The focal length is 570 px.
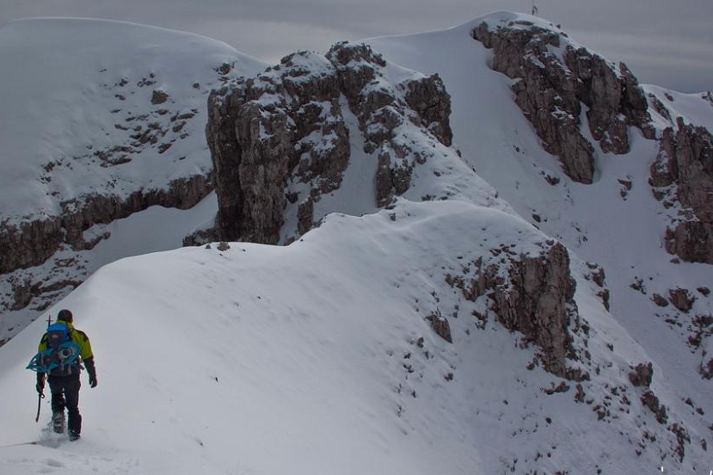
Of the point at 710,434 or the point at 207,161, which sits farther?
the point at 207,161

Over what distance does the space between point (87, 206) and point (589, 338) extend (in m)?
41.1

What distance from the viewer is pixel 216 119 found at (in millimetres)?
42136

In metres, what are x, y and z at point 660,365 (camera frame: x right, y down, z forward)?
(20.16, 8.49, 38.92)

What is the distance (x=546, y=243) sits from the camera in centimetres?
2788

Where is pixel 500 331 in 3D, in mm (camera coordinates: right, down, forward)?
(6519, 4291, 26395)

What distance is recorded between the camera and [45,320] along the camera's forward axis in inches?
462

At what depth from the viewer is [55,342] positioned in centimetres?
840

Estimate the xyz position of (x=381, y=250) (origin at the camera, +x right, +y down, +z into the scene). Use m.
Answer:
(1.16, 0.63, 27.14)

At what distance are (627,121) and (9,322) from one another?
57.4 metres

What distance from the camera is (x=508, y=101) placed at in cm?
5757

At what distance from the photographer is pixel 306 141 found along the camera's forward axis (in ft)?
141

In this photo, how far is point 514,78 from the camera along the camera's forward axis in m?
58.8

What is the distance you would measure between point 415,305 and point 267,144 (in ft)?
66.2

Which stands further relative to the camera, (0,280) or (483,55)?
(483,55)

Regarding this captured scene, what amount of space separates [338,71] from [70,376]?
40470mm

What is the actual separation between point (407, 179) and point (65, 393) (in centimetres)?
3231

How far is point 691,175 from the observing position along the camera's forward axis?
47.9 metres

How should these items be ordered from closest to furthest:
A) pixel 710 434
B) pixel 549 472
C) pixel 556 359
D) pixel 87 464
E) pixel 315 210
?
pixel 87 464 → pixel 549 472 → pixel 556 359 → pixel 710 434 → pixel 315 210

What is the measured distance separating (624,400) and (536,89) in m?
37.9

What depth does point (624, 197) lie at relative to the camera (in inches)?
2001

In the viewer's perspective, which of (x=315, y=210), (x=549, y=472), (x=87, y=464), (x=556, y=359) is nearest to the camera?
(x=87, y=464)

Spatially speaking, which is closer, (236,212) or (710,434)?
(710,434)
